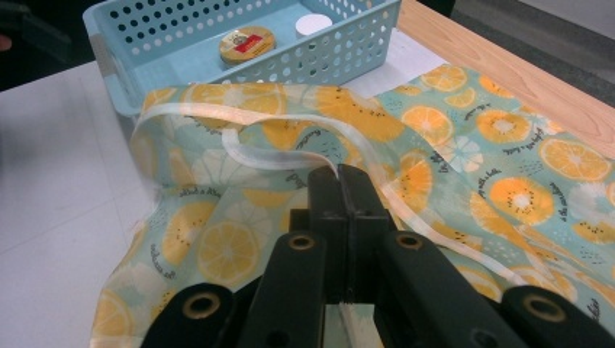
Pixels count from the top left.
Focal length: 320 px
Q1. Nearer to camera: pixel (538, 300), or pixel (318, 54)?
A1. pixel (538, 300)

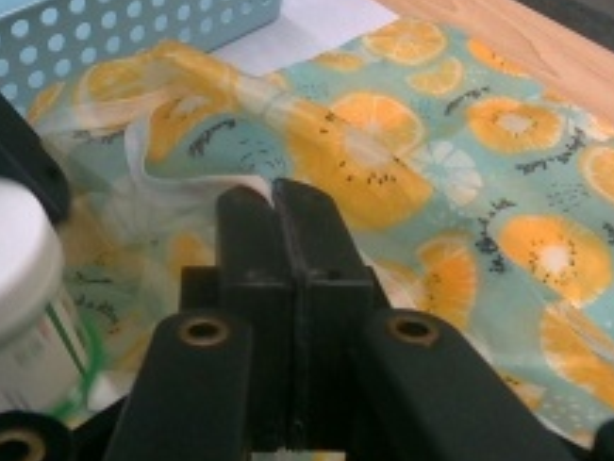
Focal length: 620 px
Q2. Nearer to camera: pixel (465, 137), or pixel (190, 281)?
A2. pixel (190, 281)

